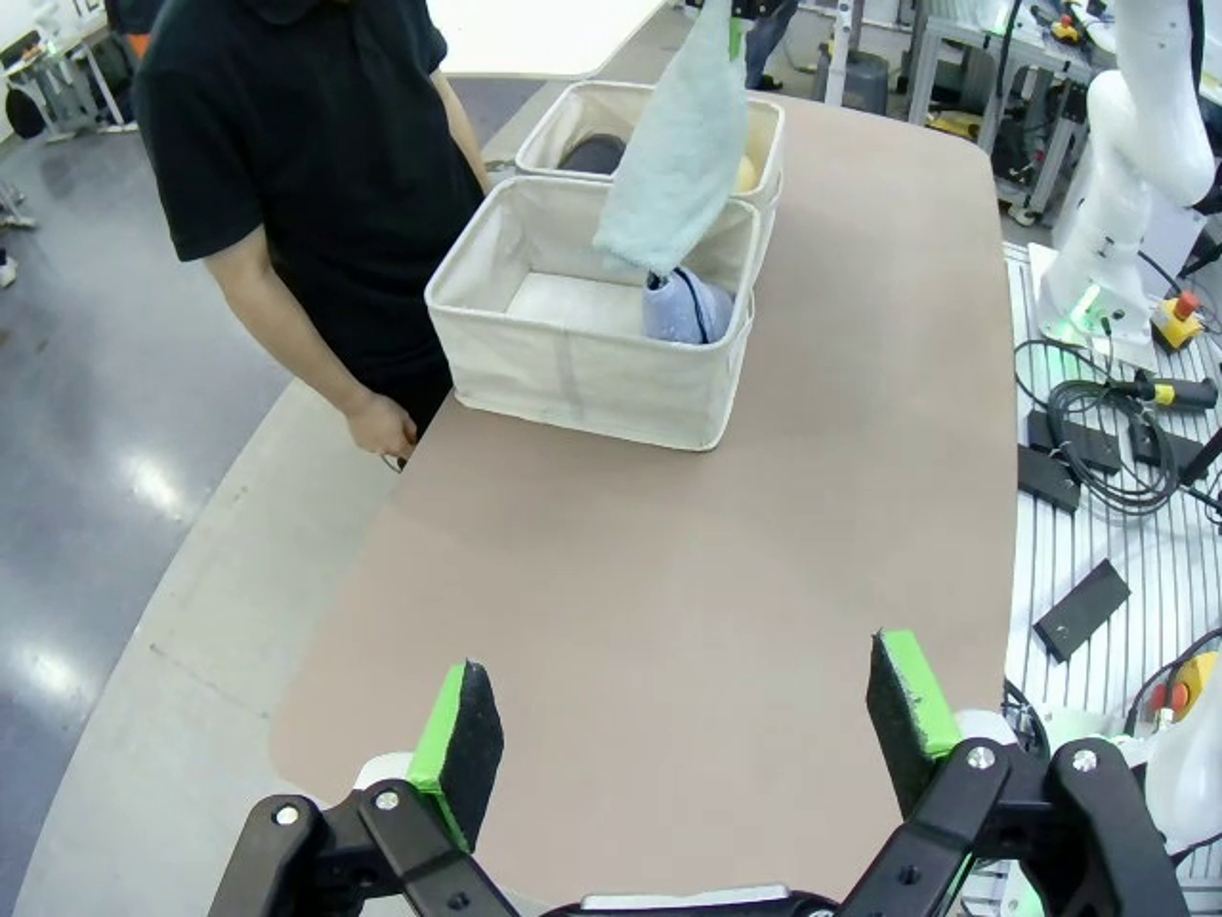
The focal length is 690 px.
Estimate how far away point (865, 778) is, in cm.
48.8
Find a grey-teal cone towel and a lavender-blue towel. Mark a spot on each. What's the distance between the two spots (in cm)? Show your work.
Grey-teal cone towel: pixel (678, 142), depth ~ 47.1 cm
Lavender-blue towel: pixel (682, 308), depth ~ 54.9 cm
Offset across the image ~ 11.1 cm
Depth offset = 54.9 - 47.1 = 7.8 cm
Total distance = sqrt(offset across the image**2 + depth offset**2) = sqrt(11.1**2 + 7.8**2) = 13.6 cm
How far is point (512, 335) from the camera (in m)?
0.597
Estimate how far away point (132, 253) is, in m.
2.444
